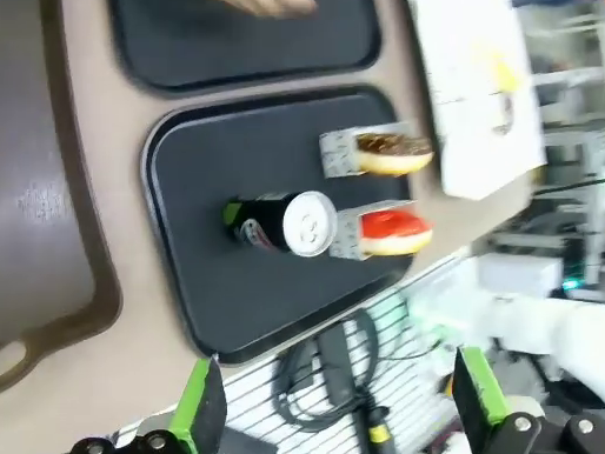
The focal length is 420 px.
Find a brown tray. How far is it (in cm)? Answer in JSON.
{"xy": [30, 279], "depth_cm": 29.9}
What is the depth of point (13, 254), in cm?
28.8
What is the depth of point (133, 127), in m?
0.348
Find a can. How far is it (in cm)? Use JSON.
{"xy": [297, 224], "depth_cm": 33.3}
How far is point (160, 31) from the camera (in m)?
0.346
